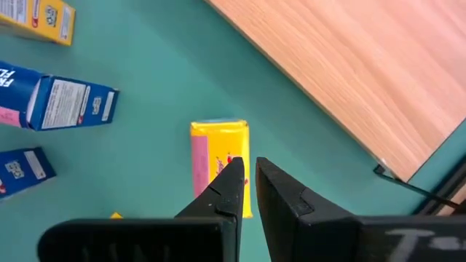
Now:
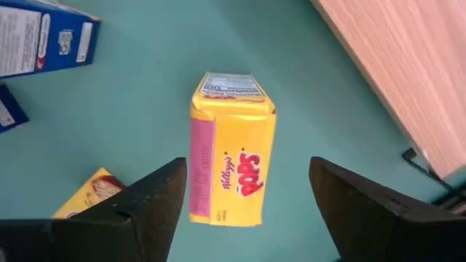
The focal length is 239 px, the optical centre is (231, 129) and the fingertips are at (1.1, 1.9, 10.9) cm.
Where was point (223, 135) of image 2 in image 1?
[213, 145]
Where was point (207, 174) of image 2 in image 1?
[206, 175]
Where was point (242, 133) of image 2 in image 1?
[226, 142]
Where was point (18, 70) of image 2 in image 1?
[68, 124]
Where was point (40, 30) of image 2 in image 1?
[83, 97]
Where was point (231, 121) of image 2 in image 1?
[218, 134]
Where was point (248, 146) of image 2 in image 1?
[232, 151]
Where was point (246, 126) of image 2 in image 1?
[229, 136]
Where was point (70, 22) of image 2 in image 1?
[100, 92]
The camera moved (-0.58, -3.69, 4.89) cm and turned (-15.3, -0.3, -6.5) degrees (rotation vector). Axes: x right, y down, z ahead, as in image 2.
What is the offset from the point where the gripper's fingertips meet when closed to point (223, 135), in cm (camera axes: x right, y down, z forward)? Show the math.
In image 1: (213, 145)
Lens distortion: small
With the camera's turn undone = (213, 145) rotated by (15.3, 0.3, 6.5) degrees = (216, 79)
Shift in y = 79 - 135 = -56 px
Pixels from centre = 79 - 129 = -50 px
Depth = (focal length · move down - pixels from centre · move ahead) / shift = (239 · (-3.69) - (-50) · 4.89) / (-56) = (-881.91 - (-244.5)) / (-56) = -637.41 / (-56) = 11.4 cm
Right of the camera = (x - centre x) · depth / focal length = (223 - 231) · 11.4 / 239 = -0.4 cm
Down from the camera = (y - centre y) · depth / focal length = (135 - 129) · 11.4 / 239 = 0.3 cm
From the fingertips = (right, down, depth) - fingertips = (-0.4, 0.3, 11.4) - (1.1, 1.9, 10.9) = (-1.5, -1.6, 0.5) cm
Would closing now pinch that exact spot? maybe
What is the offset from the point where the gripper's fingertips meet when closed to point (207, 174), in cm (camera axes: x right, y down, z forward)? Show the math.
In image 1: (206, 175)
Lens distortion: small
With the camera's turn undone = (206, 175) rotated by (15.3, 0.3, 6.5) degrees = (206, 108)
Shift in y = 108 - 174 = -66 px
Pixels from centre = 108 - 129 = -21 px
Depth = (focal length · move down - pixels from centre · move ahead) / shift = (239 · (-3.69) - (-21) · 4.89) / (-66) = (-881.91 - (-102.69)) / (-66) = -779.22 / (-66) = 11.8 cm
Right of the camera = (x - centre x) · depth / focal length = (207 - 231) · 11.8 / 239 = -1.2 cm
Down from the camera = (y - centre y) · depth / focal length = (174 - 129) · 11.8 / 239 = 2.2 cm
From the fingertips = (right, down, depth) - fingertips = (-1.2, 2.2, 11.8) - (1.1, 1.9, 10.9) = (-2.3, 0.3, 0.9) cm
Would closing now pinch that exact spot? maybe
